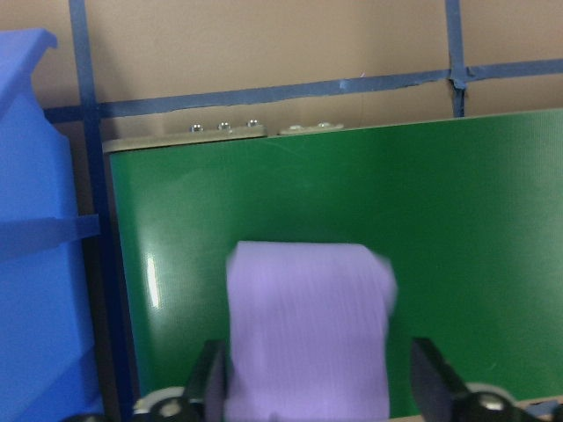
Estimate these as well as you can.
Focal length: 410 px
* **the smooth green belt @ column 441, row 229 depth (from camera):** 19.9 centimetres.
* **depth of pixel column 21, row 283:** 17.8 centimetres.
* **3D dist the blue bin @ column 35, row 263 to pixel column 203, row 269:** 7.9 centimetres.
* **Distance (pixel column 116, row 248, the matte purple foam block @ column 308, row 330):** 15.4 centimetres.
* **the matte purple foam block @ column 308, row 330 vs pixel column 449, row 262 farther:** Pixel column 449, row 262.
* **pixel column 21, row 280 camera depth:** 17.9 centimetres.
